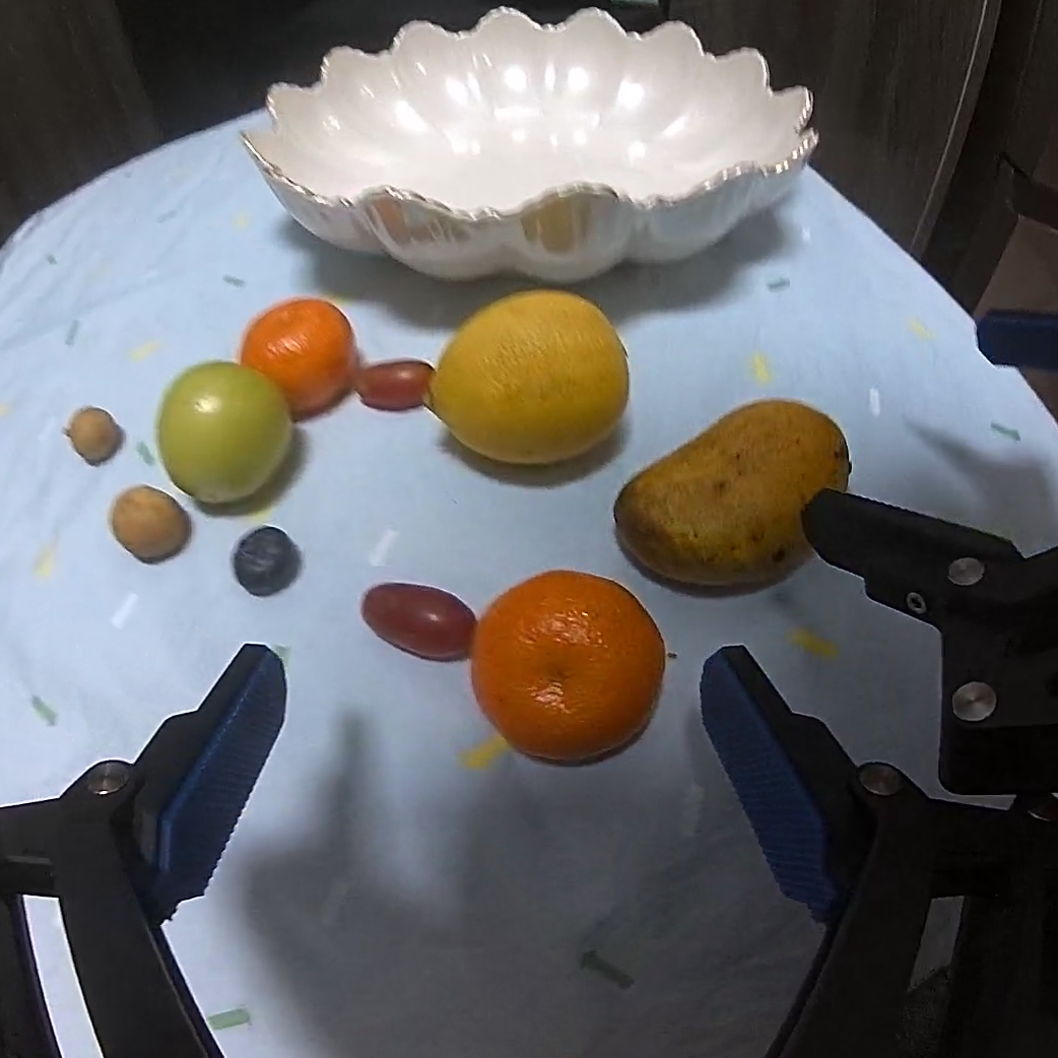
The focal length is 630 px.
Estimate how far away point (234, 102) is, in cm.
57.6
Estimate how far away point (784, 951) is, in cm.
11.4
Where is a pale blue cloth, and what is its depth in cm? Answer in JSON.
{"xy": [427, 925], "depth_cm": 12.9}
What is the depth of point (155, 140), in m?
0.616
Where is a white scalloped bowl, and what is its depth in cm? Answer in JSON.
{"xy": [569, 150], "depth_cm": 32.9}
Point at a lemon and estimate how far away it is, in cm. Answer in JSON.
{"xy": [529, 385], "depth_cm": 17.6}
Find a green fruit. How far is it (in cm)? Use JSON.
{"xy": [224, 421], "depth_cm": 18.5}
